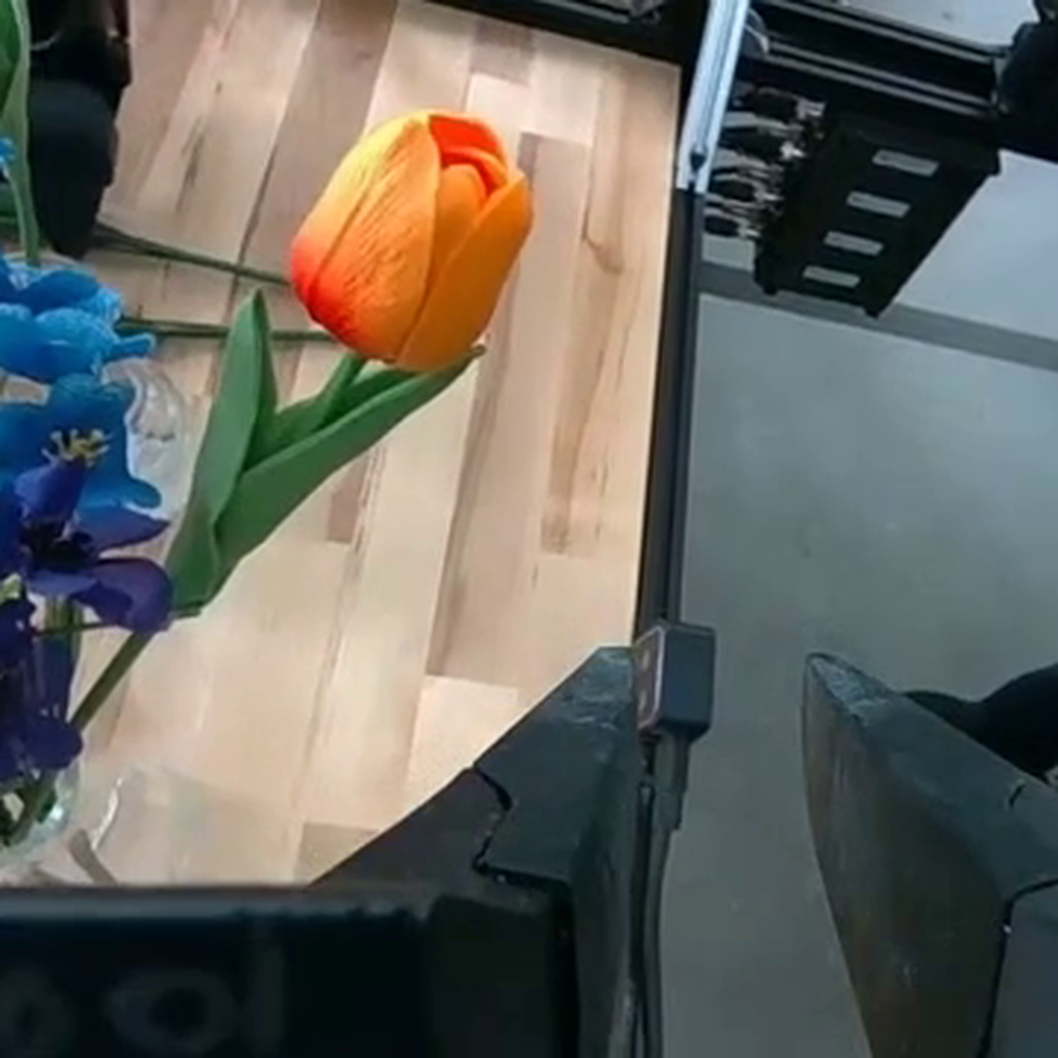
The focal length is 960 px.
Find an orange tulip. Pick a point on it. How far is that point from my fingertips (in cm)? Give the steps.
Where the fingertips would meet: pixel (732, 703), depth ~ 11.0 cm
Orange tulip: pixel (412, 233), depth ~ 14.9 cm
Ahead = object depth - fingertip depth = 14.9 - 11.0 = 3.9 cm
Right of the fingertips ~ -4.6 cm
Down from the fingertips ~ -6.7 cm
Total distance = sqrt(ahead**2 + right**2 + down**2) = sqrt(3.9**2 + (-4.6)**2 + (-6.7)**2) = 9.0 cm
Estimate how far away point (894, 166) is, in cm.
69.2
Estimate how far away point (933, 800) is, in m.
0.071
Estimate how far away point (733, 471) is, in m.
1.612
